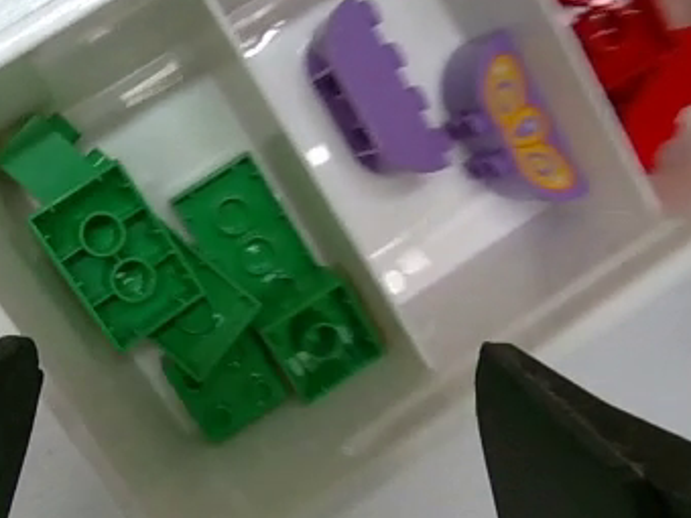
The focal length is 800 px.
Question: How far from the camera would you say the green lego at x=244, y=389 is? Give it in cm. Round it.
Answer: 27 cm

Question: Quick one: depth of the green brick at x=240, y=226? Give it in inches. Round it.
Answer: 11 in

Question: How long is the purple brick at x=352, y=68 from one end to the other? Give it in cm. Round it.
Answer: 6 cm

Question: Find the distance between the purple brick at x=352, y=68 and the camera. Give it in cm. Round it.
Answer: 25 cm

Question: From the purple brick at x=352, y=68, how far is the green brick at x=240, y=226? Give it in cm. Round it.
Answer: 6 cm

